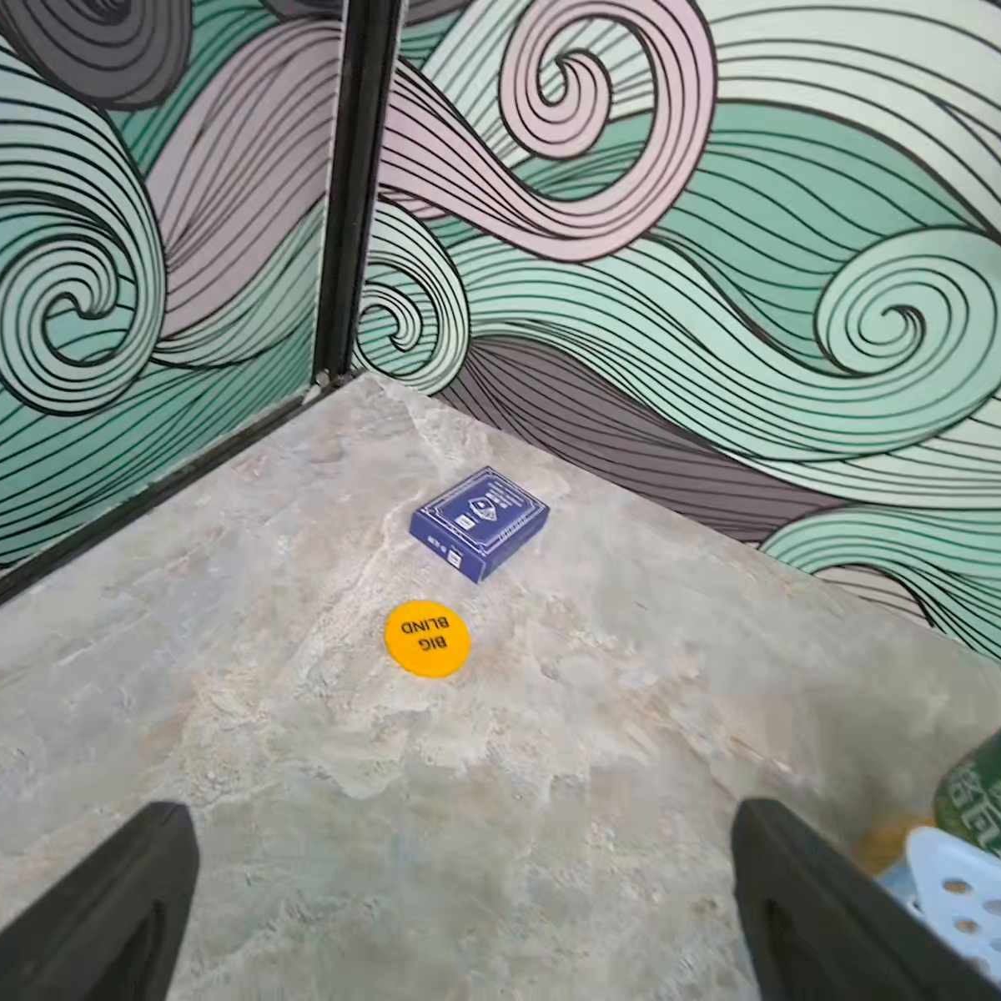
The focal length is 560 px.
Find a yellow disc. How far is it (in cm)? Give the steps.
Pixel: (430, 637)
Edges: (386, 624), (468, 654)
Apparent span = sqrt((468 - 386)^2 + (654 - 624)^2) = 87 px
True span ≈ 4.9 cm
Distance from the camera = focal length * true span / apparent span = 560 * 4.9 / 87 = 31.5 cm
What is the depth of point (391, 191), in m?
0.496
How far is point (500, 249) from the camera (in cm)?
48.7
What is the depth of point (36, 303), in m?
0.285
